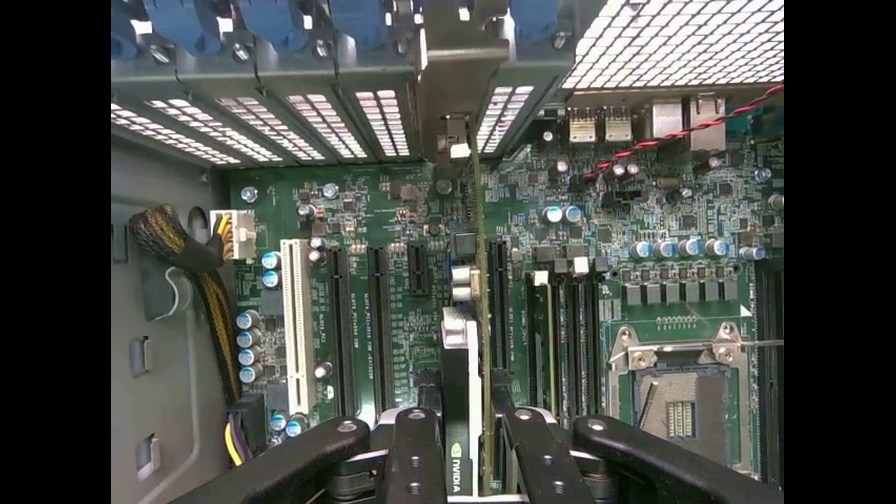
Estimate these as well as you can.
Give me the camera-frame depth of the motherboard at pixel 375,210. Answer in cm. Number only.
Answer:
21.5
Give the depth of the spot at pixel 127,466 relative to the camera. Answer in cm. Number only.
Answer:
14.6
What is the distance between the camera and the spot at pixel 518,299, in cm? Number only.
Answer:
21.8
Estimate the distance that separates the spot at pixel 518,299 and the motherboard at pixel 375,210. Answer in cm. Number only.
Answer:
8.8
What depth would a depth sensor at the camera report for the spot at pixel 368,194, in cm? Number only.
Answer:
21.5
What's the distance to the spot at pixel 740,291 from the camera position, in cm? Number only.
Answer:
22.1
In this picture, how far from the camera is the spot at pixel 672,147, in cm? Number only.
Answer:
20.2
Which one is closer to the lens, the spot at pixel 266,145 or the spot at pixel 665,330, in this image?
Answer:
spot at pixel 266,145
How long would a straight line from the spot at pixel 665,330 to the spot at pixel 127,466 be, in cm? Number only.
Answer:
24.5
